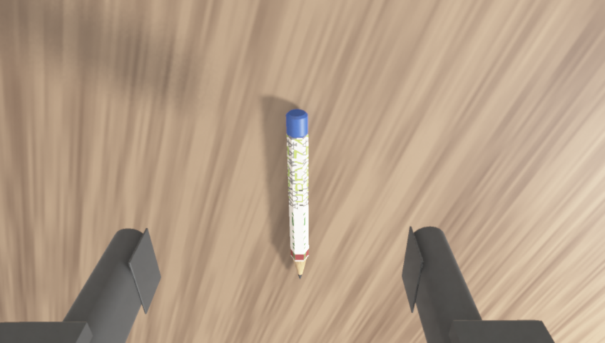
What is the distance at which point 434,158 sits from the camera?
19.2 cm

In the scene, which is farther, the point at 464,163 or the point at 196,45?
the point at 464,163

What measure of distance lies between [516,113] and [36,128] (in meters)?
0.216

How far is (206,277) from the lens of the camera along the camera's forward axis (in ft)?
0.778

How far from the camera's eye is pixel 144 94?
6.91 inches

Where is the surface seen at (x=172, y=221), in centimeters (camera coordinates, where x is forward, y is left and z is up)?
(21.4, 6.9, -2.6)

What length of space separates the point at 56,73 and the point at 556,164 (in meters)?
0.228

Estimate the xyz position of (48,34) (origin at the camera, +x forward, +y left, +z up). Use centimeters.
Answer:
(16.2, 10.1, 5.5)

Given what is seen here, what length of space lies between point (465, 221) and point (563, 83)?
0.261 feet

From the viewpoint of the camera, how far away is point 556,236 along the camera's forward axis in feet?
0.712

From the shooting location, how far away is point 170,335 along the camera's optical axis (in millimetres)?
268

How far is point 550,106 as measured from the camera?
6.95 inches

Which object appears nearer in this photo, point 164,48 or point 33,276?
point 164,48

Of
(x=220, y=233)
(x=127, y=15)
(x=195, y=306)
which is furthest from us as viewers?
(x=195, y=306)

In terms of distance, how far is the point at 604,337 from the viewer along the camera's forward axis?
10.39 inches

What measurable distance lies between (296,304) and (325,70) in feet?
0.484

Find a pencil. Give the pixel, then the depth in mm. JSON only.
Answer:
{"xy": [298, 185], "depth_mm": 190}

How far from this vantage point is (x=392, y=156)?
7.53 inches
